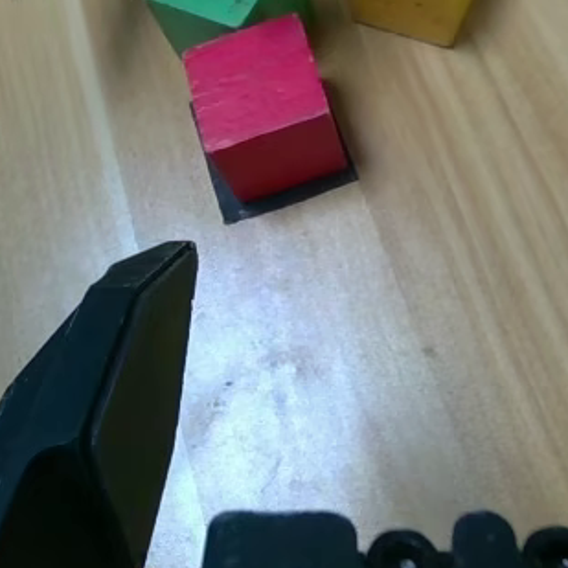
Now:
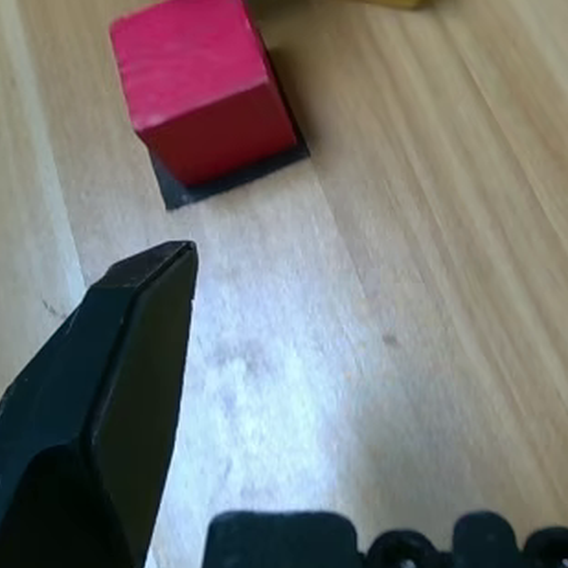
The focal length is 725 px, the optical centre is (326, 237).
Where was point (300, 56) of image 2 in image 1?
[351, 86]
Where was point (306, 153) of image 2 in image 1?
[354, 176]
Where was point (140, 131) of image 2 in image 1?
[210, 153]
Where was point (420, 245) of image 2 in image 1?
[458, 265]
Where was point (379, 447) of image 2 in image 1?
[417, 448]
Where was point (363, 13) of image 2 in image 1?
[410, 50]
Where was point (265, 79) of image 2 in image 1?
[326, 110]
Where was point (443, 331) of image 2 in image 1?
[478, 345]
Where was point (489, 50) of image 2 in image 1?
[526, 88]
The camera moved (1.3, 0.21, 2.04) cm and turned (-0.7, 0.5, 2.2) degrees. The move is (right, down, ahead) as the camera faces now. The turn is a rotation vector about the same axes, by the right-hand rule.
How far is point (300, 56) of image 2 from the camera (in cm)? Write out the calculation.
In image 1: (351, 86)
Lens distortion: small
With the camera's turn undone = (351, 86) rotated by (0.7, -0.5, -2.2) degrees = (339, 76)
Parallax in x = 339 - 300 = 39 px
Pixels from centre = 339 - 326 = 13 px
Depth = (focal length * move right - pixels from centre * move ahead) / parallax = (725 * 1.3 - 13 * 2.04) / 39 = (942.5 - 26.52) / 39 = 915.98 / 39 = 23.5 cm
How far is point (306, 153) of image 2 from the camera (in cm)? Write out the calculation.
In image 1: (354, 176)
Lens distortion: small
With the camera's turn undone = (354, 176) rotated by (0.7, -0.5, -2.2) degrees = (345, 166)
Parallax in x = 345 - 306 = 39 px
Pixels from centre = 345 - 326 = 19 px
Depth = (focal length * move right - pixels from centre * move ahead) / parallax = (725 * 1.3 - 19 * 2.04) / 39 = (942.5 - 38.76) / 39 = 903.74 / 39 = 23.2 cm
